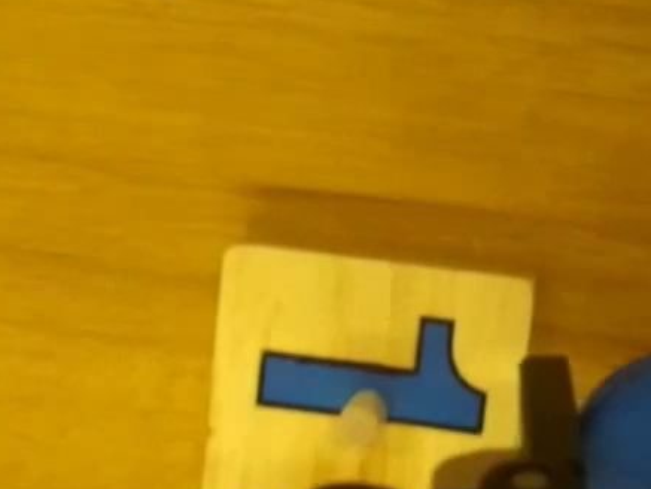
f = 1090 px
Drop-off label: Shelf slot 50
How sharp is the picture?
It is rather soft and slightly blurry, with little fine detail.

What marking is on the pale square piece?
It has a blue number 1 with a black outline, lying on its side.

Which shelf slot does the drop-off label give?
Slot 50

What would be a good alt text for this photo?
A pale wooden number piece with a small peg on a wood-grain surface, seen from above beside dark gripper parts.

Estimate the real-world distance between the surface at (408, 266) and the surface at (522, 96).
3.6 cm

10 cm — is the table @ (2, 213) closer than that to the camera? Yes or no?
no

